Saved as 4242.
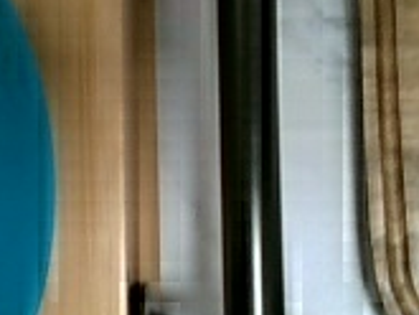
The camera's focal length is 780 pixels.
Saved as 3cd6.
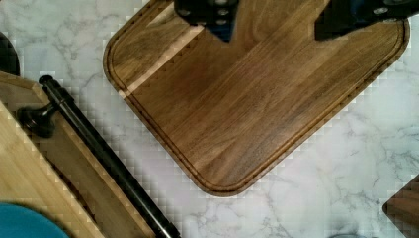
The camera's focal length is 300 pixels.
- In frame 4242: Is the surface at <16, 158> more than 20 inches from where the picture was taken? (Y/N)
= N
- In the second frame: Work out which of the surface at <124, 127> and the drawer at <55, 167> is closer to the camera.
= drawer at <55, 167>
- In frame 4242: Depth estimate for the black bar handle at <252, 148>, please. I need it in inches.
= 10.9
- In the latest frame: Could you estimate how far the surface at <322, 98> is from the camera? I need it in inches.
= 17.3
